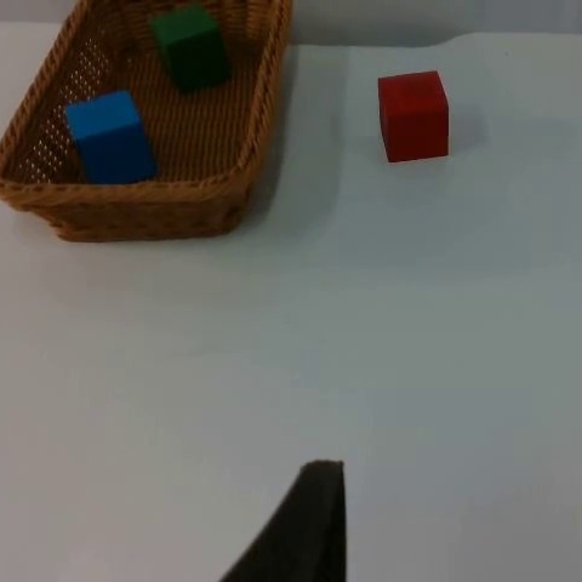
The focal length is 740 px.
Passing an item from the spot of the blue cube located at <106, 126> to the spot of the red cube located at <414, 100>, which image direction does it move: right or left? Right.
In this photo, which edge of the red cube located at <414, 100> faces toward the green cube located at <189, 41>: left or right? Left.
